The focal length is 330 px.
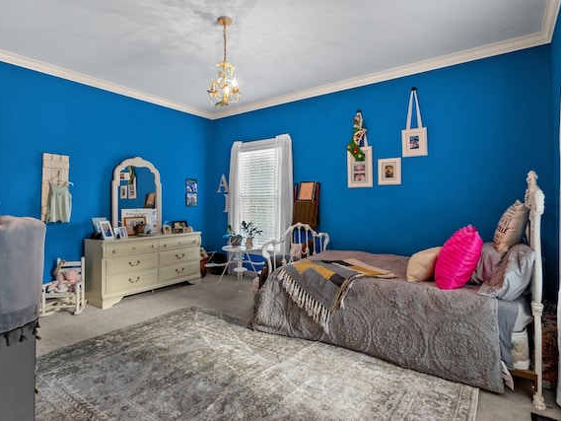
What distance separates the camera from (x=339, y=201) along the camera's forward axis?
427 cm

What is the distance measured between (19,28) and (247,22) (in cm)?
200

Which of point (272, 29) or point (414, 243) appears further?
point (414, 243)

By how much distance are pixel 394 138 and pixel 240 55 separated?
1.96 metres

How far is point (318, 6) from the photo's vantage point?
2545 mm

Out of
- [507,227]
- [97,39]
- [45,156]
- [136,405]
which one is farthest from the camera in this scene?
[45,156]

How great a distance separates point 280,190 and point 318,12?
2473 millimetres

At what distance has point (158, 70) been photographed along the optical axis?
12.1 ft

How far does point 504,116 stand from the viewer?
10.6 feet

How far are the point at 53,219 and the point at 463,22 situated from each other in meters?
4.49

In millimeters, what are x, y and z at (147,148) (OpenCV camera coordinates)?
(-1917, -891, 4636)

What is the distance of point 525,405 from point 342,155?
118 inches

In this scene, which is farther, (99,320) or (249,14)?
(99,320)

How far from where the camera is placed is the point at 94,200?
4.05m

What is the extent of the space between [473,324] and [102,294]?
3.61 metres

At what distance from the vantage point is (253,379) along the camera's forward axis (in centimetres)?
221

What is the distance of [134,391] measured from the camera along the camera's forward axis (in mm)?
2023

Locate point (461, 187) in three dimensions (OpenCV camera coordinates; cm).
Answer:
(187, -23, 344)

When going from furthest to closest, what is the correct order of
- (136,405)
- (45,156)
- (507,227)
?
(45,156), (507,227), (136,405)

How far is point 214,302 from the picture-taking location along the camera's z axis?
3.88 meters

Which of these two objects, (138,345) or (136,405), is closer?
(136,405)

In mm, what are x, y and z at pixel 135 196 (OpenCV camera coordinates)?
(-2012, -190, 4464)

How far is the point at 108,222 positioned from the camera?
404 cm
